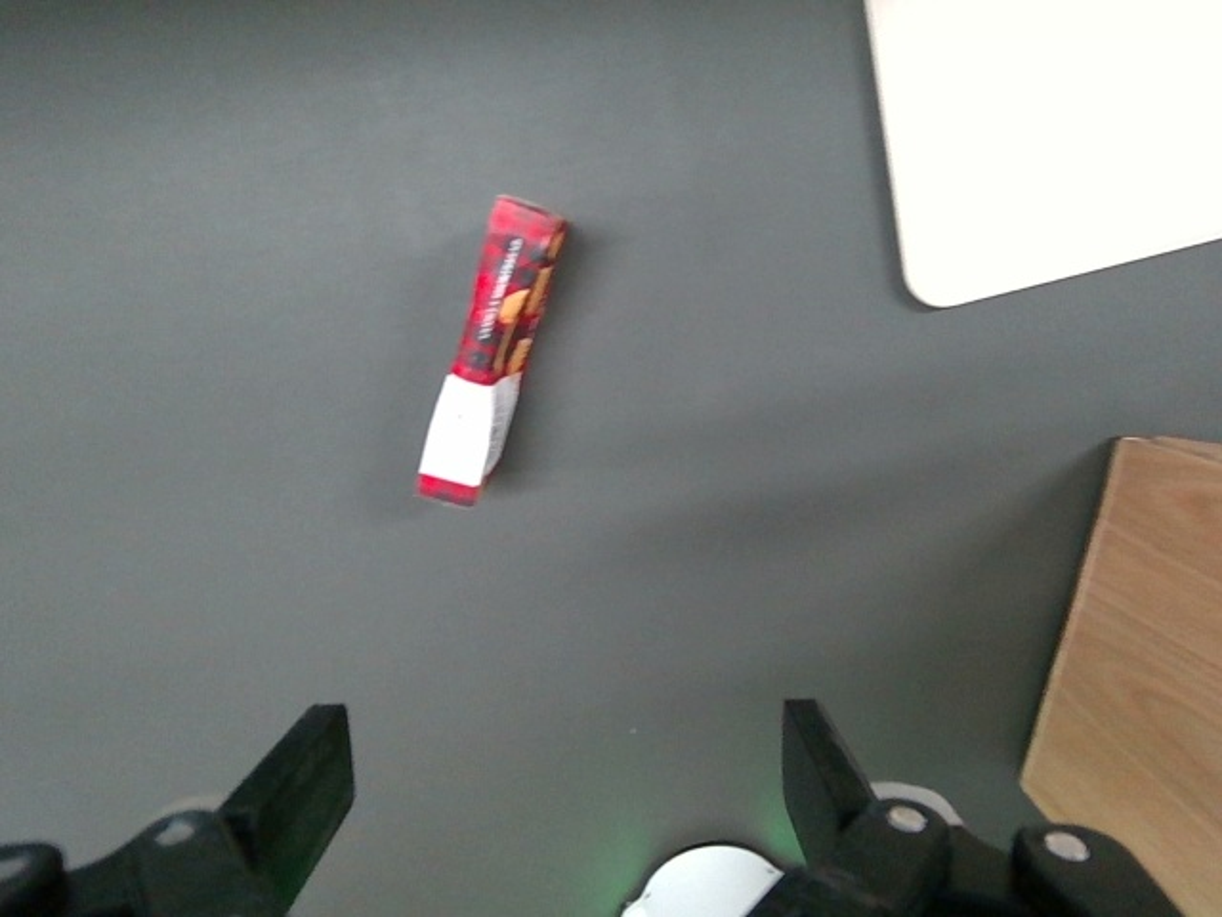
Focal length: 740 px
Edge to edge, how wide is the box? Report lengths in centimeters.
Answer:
5.0 cm
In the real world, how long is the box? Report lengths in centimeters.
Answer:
22.4 cm
